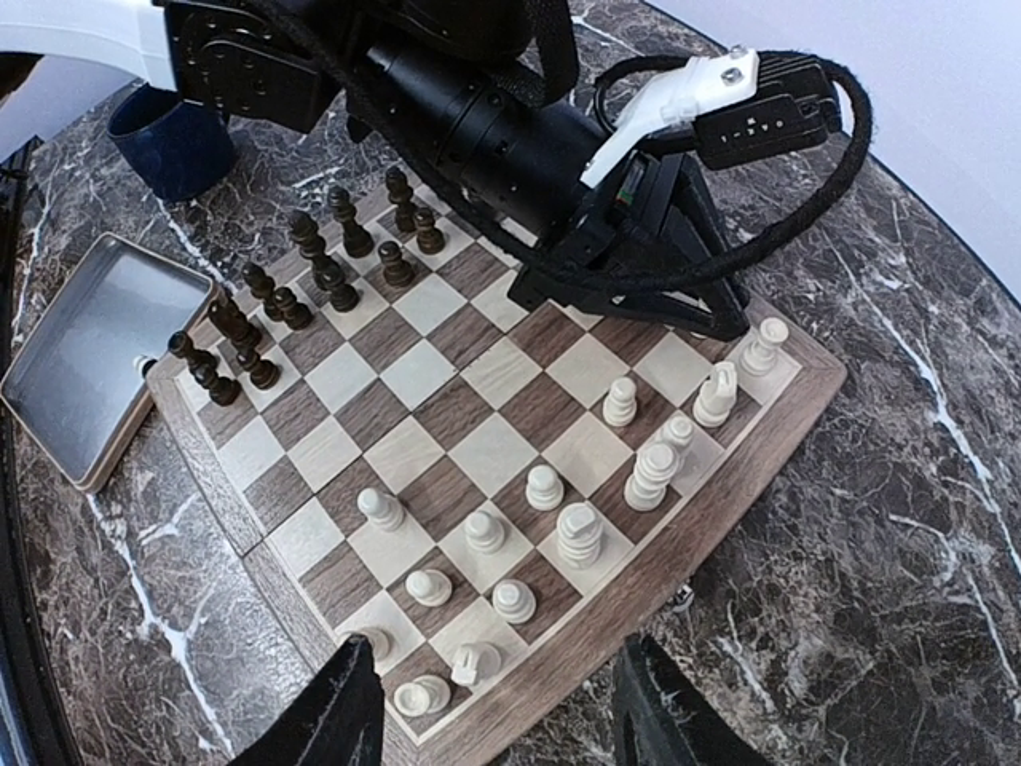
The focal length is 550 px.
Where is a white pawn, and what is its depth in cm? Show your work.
Position in the image: (544, 490)
Endpoints: (544, 465), (544, 509)
Span in the image = 509 - 465 = 44 px
Physical span: about 1.9 cm
Depth = focal length * physical span / span in the image = 550 * 1.9 / 44 = 23.8 cm
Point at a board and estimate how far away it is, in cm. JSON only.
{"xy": [426, 394], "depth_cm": 26.5}
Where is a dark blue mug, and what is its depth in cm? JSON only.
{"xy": [176, 142], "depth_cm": 34.3}
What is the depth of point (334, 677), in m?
0.076
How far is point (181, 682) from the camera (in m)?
0.233
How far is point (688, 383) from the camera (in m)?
0.251
